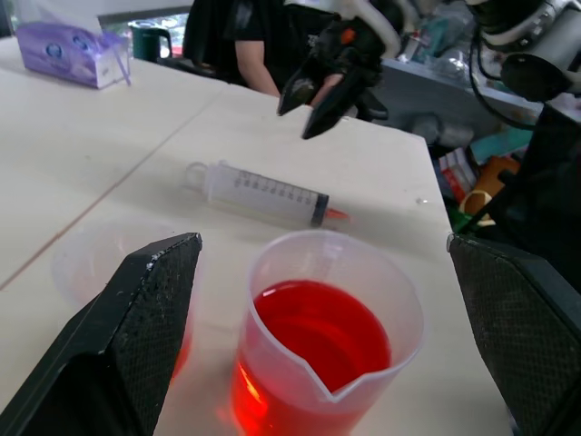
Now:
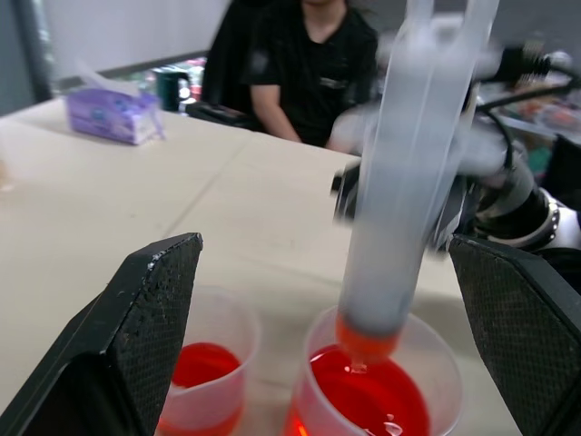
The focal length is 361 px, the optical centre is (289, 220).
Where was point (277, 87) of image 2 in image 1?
[261, 43]
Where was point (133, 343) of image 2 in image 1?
on the gripper
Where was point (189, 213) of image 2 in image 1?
[150, 158]
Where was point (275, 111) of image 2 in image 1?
[259, 69]
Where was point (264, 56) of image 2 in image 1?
[248, 9]
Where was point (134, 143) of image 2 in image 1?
[97, 87]
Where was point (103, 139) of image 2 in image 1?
[63, 81]
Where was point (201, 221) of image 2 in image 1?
[162, 165]
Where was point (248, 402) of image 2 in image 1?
[193, 347]
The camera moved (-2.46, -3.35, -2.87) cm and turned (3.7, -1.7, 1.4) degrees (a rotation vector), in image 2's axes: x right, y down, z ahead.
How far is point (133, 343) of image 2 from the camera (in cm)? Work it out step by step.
In image 1: it moves with the camera, so can't triangulate
Depth ≈ 6.3 cm
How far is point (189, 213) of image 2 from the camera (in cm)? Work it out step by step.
In image 1: (150, 158)
Lens distortion: small
With the camera's turn undone = (150, 158) rotated by (-3.7, 1.7, -1.4) degrees = (162, 186)
Parallax in x = 162 − 189 = -27 px
Pixels from centre = 162 − 289 = -127 px
Depth = (focal length × move right − pixels from centre × move ahead) ÷ parallax = (361 × (-2.46) − (-127) × (-2.87)) ÷ (-27) = (-888.06 − 364.49) ÷ (-27) = -1252.55 ÷ (-27) = 46.4 cm
